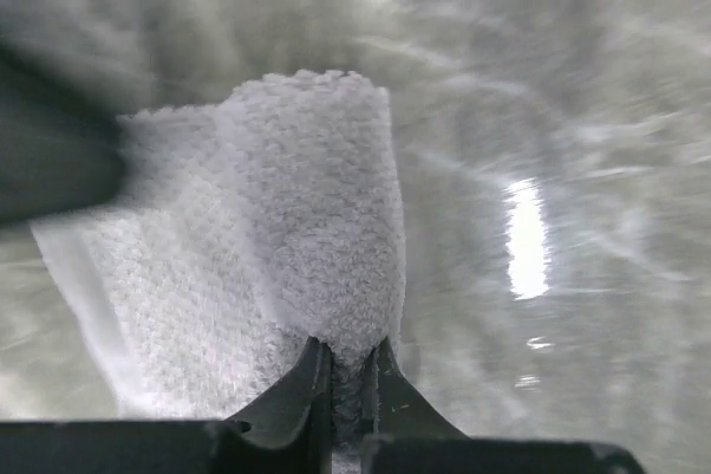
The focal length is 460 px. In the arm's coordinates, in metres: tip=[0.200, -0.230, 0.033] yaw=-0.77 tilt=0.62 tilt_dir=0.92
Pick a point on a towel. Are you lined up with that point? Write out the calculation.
Towel: pixel (250, 241)
Going straight down, the gripper lands at: (367, 315)
Gap right in the picture ≈ -0.036 m
Gap up in the picture ≈ 0.030 m
Picture right, in the arm's axes = (cos(yaw), sin(yaw)) = (cos(-0.77), sin(-0.77)) = (0.718, -0.696)
Picture up, in the arm's axes = (-sin(yaw), cos(yaw)) = (0.696, 0.718)
Move = gap right × picture right + gap up × picture up = -0.036 × (0.718, -0.696) + 0.030 × (0.696, 0.718) = (-0.005, 0.047) m
New position = tip + move = (0.200, -0.230) + (-0.005, 0.047) = (0.195, -0.183) m
Distance to move = √((-0.005)² + 0.047²) = 0.047 m
Lined up (within 0.02 m)? 0.047 ≥ 0.02, so no
